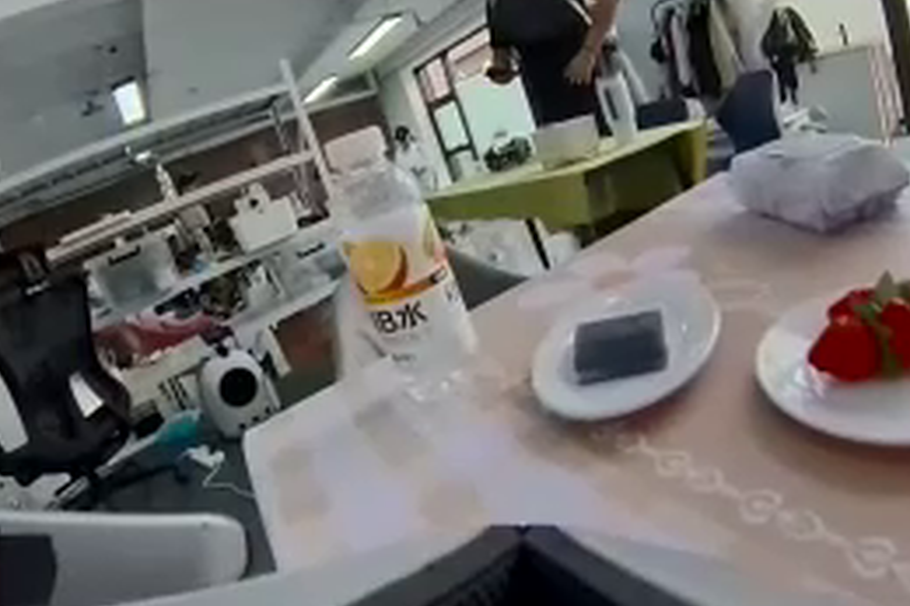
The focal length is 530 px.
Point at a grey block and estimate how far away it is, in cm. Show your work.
Position in the image: (624, 348)
Endpoints: (573, 356), (665, 337)
Size in the image = sqrt((665 - 573)^2 + (356 - 337)^2) = 94 px
True size ≈ 5.8 cm
Distance from the camera = focal length * true size / size in the image = 530 * 5.8 / 94 = 32.7 cm
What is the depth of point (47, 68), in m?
2.753
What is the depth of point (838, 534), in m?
0.169
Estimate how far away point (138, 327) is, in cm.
300.8
